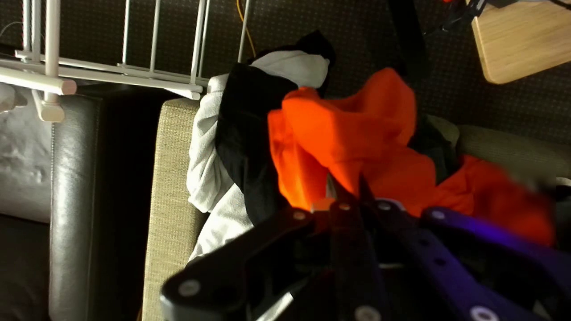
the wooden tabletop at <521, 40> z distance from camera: 519 mm.
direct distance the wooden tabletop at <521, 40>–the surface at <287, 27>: 856 mm.
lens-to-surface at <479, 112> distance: 1248 mm.
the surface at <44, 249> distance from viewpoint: 989 mm.
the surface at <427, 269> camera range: 87 mm.
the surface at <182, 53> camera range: 1278 mm.
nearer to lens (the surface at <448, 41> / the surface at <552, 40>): The surface at <552, 40>.
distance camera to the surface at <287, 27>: 1226 mm.
